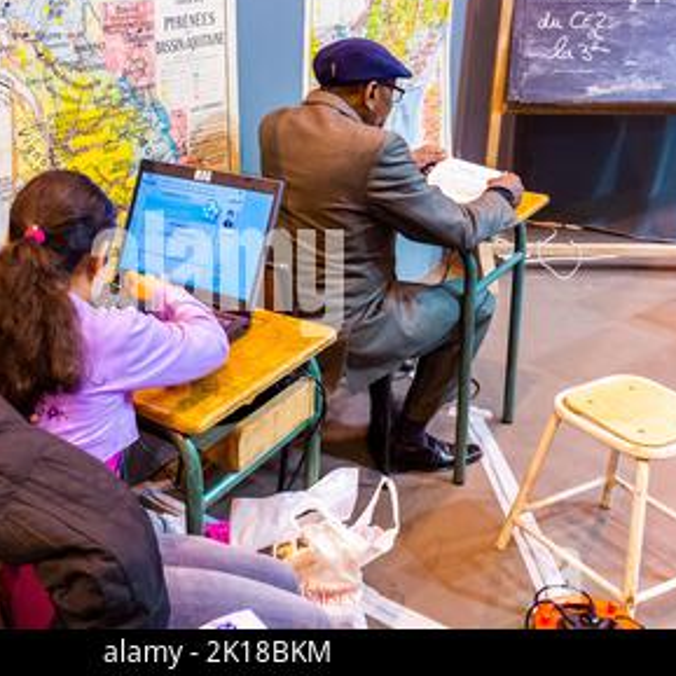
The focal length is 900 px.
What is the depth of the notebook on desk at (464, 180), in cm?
243.2
